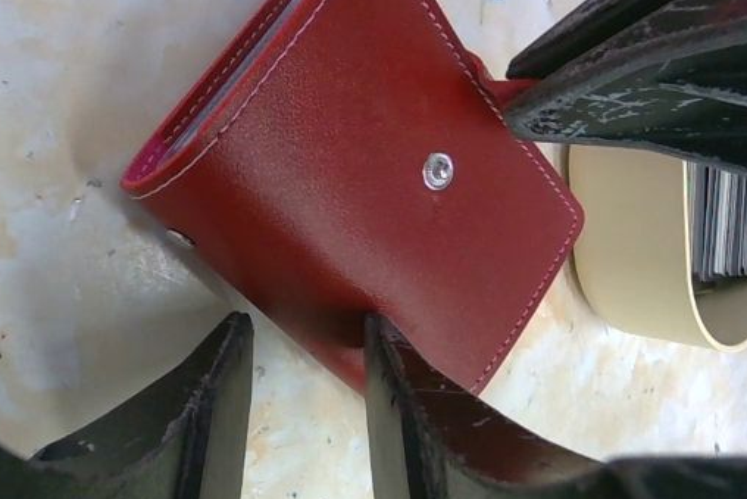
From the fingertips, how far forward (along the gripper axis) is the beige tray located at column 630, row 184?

Approximately 61 mm.

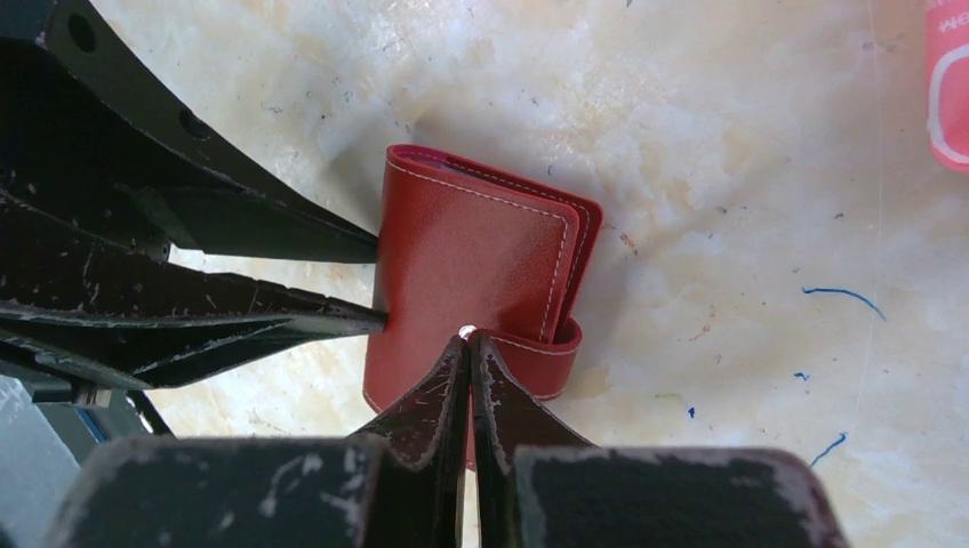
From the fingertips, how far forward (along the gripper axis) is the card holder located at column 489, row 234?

Approximately 25 mm.

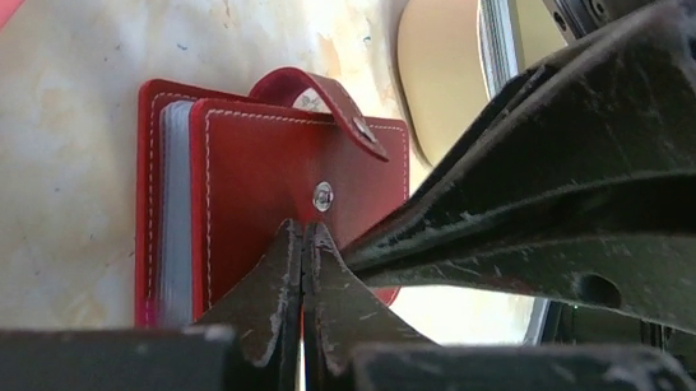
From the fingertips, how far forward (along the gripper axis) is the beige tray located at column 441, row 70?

Approximately 110 mm.

